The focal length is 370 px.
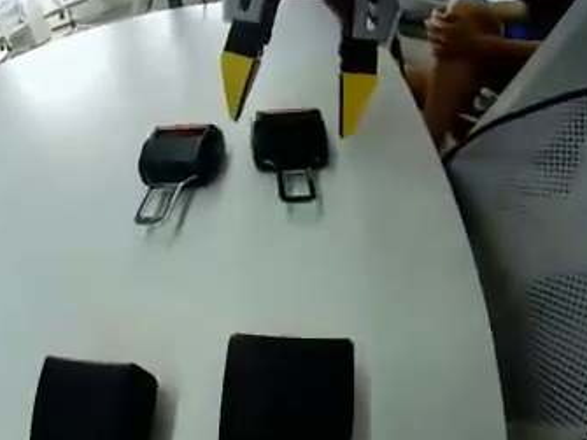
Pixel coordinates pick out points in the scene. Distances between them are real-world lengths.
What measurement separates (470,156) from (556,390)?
0.16m

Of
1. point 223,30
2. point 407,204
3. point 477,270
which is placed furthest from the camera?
point 223,30

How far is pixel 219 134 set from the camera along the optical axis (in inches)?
9.97

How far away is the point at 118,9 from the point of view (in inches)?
109.47

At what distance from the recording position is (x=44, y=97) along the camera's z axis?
1.218 ft

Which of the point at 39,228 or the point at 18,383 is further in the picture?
the point at 39,228

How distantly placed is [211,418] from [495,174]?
21.3cm

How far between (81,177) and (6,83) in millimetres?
425

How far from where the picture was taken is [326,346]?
130mm

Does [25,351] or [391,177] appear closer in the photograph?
[25,351]

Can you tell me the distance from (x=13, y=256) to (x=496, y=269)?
309 mm

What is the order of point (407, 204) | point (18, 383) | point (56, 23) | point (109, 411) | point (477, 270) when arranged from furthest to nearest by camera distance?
1. point (56, 23)
2. point (407, 204)
3. point (477, 270)
4. point (18, 383)
5. point (109, 411)

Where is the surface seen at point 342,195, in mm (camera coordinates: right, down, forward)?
(30, -16, 229)

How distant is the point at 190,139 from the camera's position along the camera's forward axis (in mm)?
236

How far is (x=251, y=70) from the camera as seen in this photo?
22.7cm

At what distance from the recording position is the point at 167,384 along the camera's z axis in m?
0.15

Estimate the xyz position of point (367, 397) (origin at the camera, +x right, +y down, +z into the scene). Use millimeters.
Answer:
(34, 76, 147)

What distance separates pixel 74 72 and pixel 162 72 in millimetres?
161

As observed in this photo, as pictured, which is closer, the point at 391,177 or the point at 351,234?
the point at 351,234

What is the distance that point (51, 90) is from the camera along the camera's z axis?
1.253 feet

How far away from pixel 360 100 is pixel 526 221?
123 millimetres

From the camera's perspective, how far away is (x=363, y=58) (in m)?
0.22

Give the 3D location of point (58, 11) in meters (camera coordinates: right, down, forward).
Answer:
(-2.188, -2.246, 2.754)
